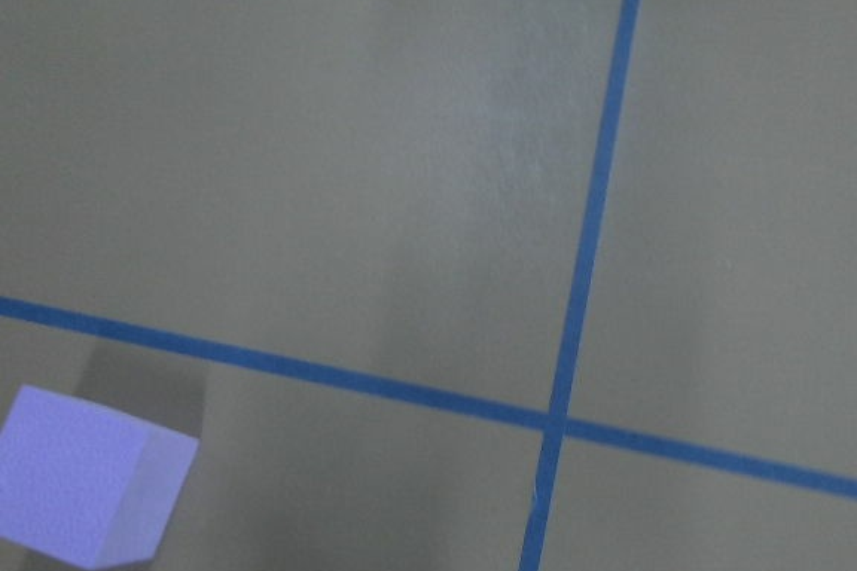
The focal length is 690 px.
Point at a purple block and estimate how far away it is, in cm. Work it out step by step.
Location: (91, 473)
Edge pixels: (56, 558), (110, 409)
Span in pixels = sqrt((110 - 56)**2 + (558 - 409)**2) = 158 px
Physical span ~ 6.5 cm
Distance from the camera = focal length * physical span / span in pixels = 690 * 6.5 / 158 = 28.4 cm
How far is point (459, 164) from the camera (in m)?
0.386
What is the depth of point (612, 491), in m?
0.355
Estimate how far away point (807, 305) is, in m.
0.376
